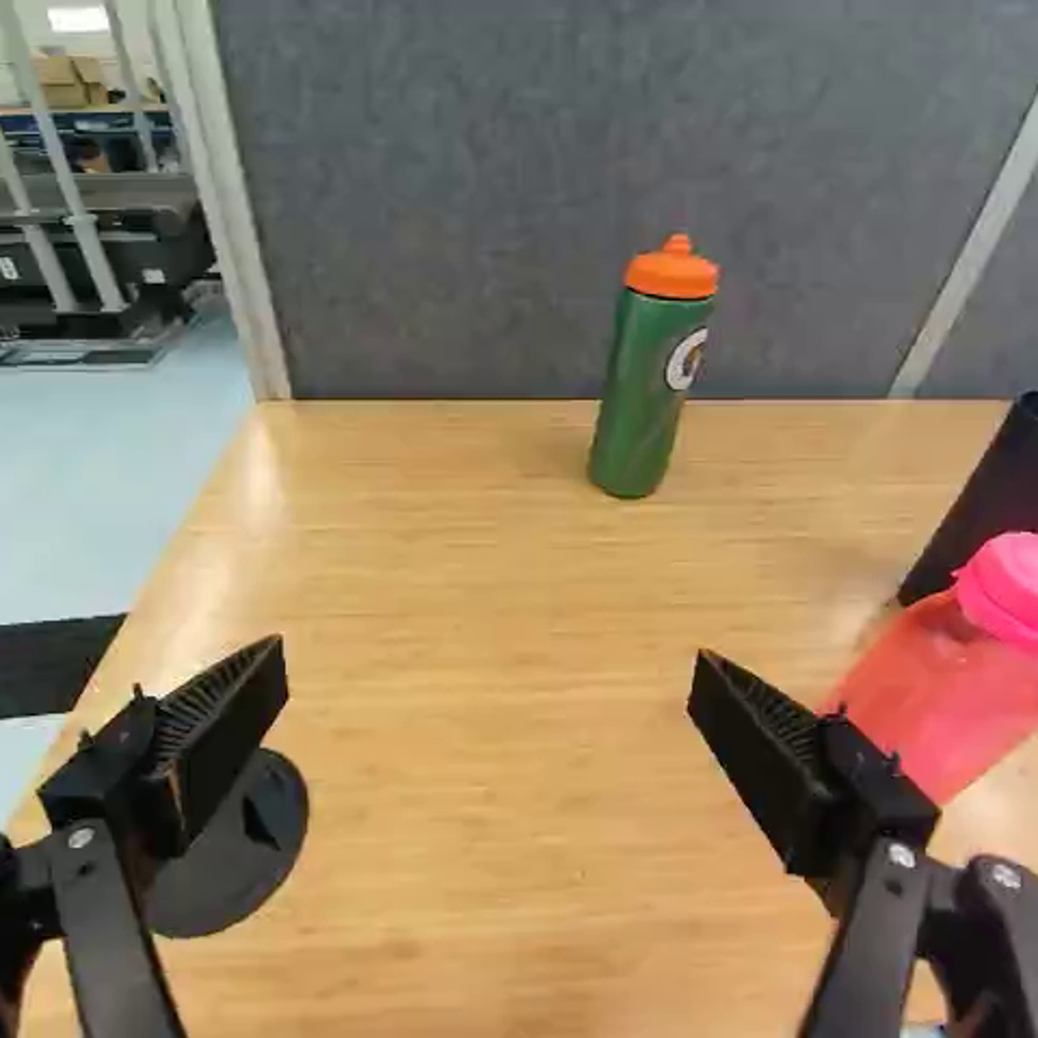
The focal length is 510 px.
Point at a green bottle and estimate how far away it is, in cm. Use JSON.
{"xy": [643, 398], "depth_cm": 43.7}
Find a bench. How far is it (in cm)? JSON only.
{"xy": [446, 712], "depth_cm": 32.6}
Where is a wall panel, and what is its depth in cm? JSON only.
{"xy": [639, 128], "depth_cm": 51.4}
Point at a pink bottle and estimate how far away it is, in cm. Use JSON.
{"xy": [943, 695], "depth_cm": 21.4}
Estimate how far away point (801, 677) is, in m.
0.354
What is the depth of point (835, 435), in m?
0.619
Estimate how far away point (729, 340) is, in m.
0.665
